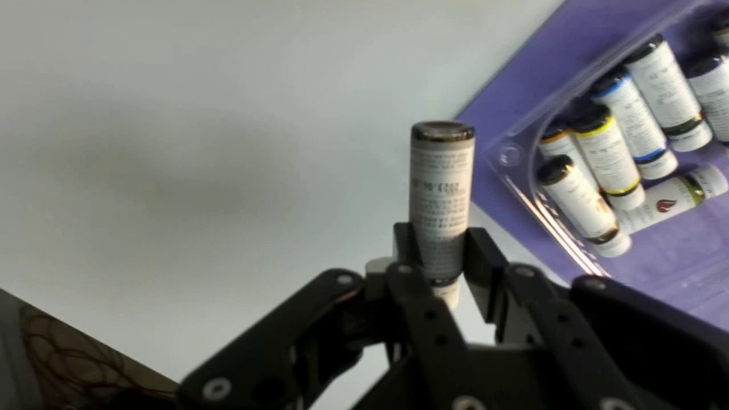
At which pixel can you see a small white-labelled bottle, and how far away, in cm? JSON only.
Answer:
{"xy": [441, 187], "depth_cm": 15.3}

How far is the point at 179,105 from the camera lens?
328 millimetres

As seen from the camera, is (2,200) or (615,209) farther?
(2,200)

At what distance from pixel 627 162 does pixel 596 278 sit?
18.7cm

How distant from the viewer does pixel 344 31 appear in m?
0.287

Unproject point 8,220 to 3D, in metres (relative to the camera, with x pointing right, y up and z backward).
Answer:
(-0.348, -0.013, -0.406)

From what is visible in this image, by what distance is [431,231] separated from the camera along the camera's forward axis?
161 millimetres

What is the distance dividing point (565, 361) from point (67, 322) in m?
0.529

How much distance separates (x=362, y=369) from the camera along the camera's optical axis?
1.391 feet

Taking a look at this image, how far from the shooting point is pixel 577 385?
7.5 cm

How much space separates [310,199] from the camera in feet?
1.140

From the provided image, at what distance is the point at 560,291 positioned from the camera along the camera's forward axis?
0.128 m

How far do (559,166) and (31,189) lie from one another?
0.448 meters

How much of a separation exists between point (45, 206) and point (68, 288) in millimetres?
95

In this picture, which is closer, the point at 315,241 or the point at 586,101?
the point at 586,101

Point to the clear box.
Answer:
(555, 230)

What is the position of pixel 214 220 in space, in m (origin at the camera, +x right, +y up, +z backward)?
(-0.135, -0.012, -0.371)

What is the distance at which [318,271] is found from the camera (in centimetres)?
37.9

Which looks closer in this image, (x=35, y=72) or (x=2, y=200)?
(x=35, y=72)
